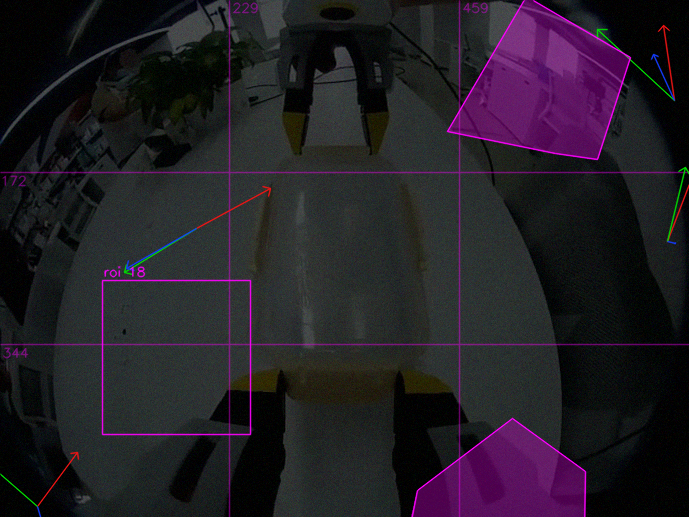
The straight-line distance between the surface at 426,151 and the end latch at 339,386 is 0.353 m.
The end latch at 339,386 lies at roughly 0.106 m from the camera.
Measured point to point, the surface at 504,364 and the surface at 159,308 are 0.419 m apart.
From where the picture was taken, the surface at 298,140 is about 0.176 m away.
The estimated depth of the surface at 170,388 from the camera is 0.187 m.
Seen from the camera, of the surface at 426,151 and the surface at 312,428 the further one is the surface at 426,151.
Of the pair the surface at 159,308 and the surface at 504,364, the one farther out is the surface at 159,308.
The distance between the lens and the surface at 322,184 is 0.205 m.
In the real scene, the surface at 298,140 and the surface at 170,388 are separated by 0.306 m, point to point.
